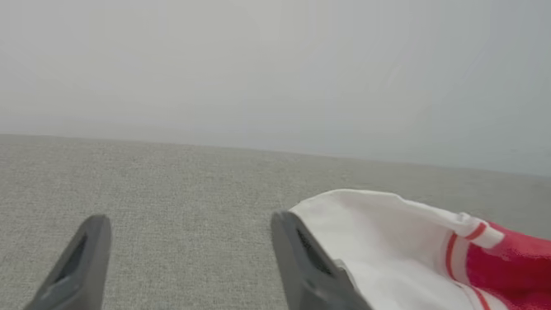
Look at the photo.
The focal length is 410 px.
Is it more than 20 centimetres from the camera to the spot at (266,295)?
Yes

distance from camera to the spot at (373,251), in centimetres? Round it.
26 centimetres

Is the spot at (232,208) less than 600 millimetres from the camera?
Yes

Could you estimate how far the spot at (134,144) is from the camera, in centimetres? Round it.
39 centimetres

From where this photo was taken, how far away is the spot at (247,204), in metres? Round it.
0.32 metres

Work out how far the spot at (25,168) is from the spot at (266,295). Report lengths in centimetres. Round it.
24 centimetres

